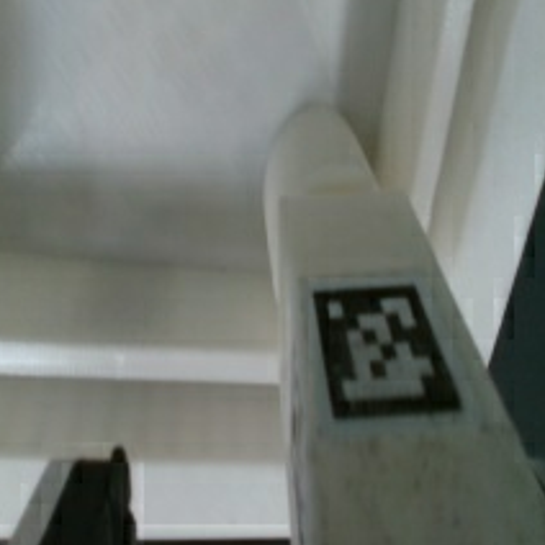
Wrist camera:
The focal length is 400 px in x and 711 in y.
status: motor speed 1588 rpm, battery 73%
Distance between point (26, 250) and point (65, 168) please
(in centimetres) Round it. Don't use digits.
Two centimetres
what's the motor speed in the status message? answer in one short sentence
the motor speed is 1588 rpm.
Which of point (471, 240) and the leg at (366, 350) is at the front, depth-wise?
The leg at (366, 350)
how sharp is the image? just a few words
a bit blurry and grainy
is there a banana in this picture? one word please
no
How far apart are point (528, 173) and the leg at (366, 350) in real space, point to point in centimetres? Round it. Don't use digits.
Seven centimetres
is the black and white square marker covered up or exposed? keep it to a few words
exposed, fully visible
